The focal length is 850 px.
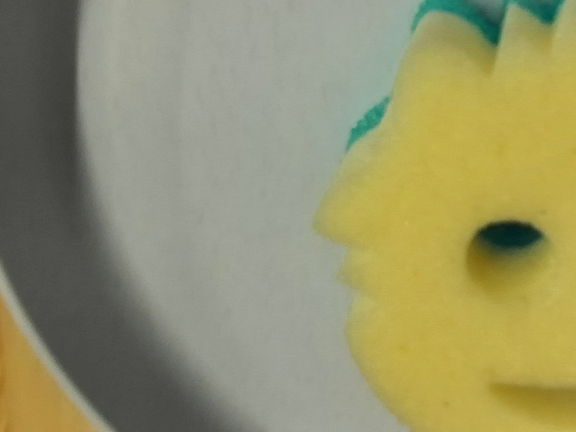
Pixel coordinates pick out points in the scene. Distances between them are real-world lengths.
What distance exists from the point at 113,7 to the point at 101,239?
0.051 meters

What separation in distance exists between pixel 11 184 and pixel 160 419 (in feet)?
0.212

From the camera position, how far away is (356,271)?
156 millimetres

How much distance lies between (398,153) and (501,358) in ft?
0.149

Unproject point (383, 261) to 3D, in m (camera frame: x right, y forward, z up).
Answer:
(0.017, 0.154, -0.008)

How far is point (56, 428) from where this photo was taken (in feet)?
0.769

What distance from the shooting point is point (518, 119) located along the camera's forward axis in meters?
0.138

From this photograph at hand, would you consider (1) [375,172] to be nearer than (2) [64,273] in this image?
Yes

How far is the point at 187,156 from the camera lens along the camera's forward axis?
0.189m

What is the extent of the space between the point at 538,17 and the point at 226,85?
67 mm

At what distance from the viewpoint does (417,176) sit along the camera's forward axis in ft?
0.479

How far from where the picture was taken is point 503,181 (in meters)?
0.143

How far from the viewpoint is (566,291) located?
14.9 centimetres

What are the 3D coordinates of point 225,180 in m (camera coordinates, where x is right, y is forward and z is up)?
(-0.013, 0.190, 0.007)

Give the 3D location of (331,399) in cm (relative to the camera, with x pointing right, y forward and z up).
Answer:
(1.1, 21.5, -4.7)

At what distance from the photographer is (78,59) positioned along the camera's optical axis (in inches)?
7.15

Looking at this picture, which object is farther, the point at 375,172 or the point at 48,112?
the point at 48,112

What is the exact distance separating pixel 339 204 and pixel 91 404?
8.0cm

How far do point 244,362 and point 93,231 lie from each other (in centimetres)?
4.7

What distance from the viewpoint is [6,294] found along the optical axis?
7.21 inches
